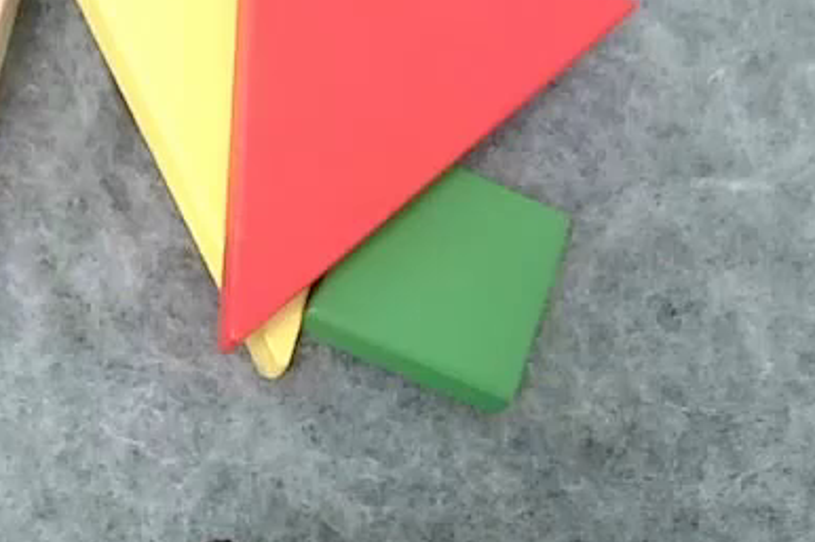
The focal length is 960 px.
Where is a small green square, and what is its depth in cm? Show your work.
Location: (438, 300)
Endpoints: (401, 375), (482, 180)
Apparent size = √((482 − 401)² + (375 − 180)²) = 211 px
Physical size ≈ 3.5 cm
Depth = focal length × physical size / apparent size = 960 × 3.5 / 211 = 15.9 cm
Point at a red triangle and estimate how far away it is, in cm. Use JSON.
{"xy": [391, 51], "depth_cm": 15.0}
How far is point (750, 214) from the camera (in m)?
0.178
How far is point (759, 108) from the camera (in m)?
0.183
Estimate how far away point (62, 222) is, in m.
0.154
